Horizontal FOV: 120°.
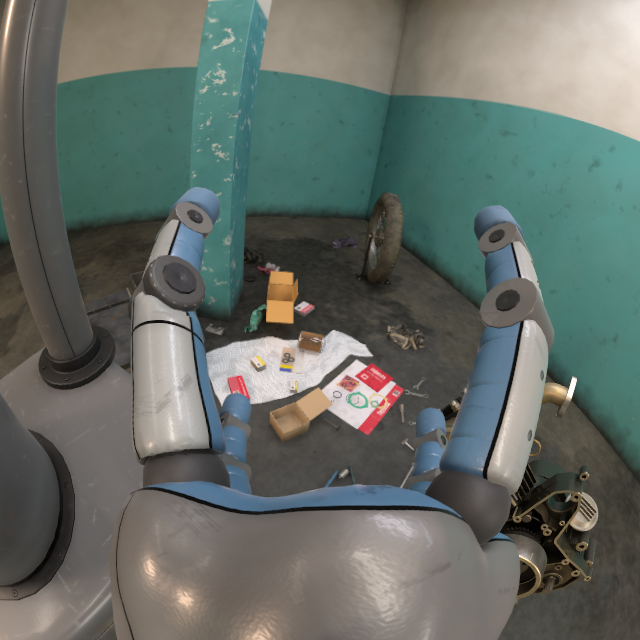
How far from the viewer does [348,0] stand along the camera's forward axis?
1742 mm

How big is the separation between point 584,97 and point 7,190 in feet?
7.13

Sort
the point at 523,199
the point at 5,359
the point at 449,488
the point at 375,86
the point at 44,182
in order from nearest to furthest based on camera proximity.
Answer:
the point at 449,488
the point at 44,182
the point at 5,359
the point at 523,199
the point at 375,86

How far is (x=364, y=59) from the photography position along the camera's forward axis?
7.209 feet

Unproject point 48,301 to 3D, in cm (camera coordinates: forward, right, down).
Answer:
(17.6, -21.6, -1.5)

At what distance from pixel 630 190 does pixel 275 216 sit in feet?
9.60

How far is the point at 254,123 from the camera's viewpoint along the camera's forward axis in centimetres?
232.2

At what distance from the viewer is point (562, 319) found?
4.521 feet

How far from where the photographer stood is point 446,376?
1377 mm

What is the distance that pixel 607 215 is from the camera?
101.7 centimetres

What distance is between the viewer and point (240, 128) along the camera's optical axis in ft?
3.32

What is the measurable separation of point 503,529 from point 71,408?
554 mm

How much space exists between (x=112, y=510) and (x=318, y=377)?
3.734 feet

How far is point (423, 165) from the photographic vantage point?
2315mm

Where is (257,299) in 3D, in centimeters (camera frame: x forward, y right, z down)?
(167.7, -34.8, -11.4)

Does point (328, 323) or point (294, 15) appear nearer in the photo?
point (328, 323)

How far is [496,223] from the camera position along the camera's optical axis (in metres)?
0.08

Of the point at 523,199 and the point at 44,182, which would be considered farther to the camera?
the point at 523,199

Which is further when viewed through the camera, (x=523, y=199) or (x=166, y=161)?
(x=166, y=161)

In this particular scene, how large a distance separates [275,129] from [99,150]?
1.63 meters

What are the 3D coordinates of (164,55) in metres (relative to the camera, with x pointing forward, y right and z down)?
(1.638, -1.297, -2.206)

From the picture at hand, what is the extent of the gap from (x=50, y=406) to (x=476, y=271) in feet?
7.52

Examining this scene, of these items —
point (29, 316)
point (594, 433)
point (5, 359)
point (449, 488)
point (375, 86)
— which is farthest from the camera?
point (375, 86)
